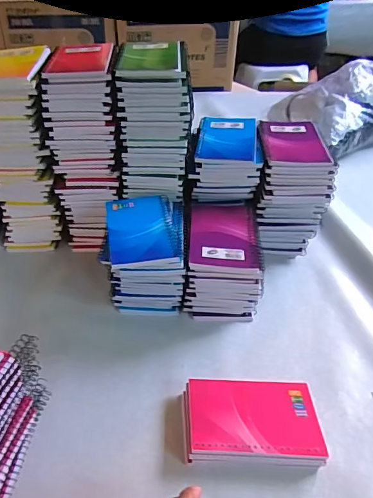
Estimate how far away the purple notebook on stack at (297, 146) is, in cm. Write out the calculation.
Edges: (260, 122), (335, 165)
Real size ≈ 12.3 cm
Apparent size = sqrt((335 - 260)^2 + (165 - 122)^2) = 86 px
Focal length ≈ 400 px
Depth = focal length * real size / apparent size = 400 * 12.3 / 86 = 57.2 cm
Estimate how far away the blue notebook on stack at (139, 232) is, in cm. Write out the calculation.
Edges: (107, 232), (182, 232)
Real size ≈ 9.8 cm
Apparent size = 182 - 107 = 75 px
Depth = focal length * real size / apparent size = 400 * 9.8 / 75 = 52.3 cm
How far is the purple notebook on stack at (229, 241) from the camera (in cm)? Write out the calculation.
Edges: (187, 257), (262, 257)
Real size ≈ 9.7 cm
Apparent size = 262 - 187 = 75 px
Depth = focal length * real size / apparent size = 400 * 9.7 / 75 = 51.7 cm
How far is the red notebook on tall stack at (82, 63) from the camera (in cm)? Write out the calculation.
Edges: (46, 64), (111, 61)
Real size ≈ 8.9 cm
Apparent size = sqrt((111 - 46)^2 + (64 - 61)^2) = 65 px
Depth = focal length * real size / apparent size = 400 * 8.9 / 65 = 54.8 cm
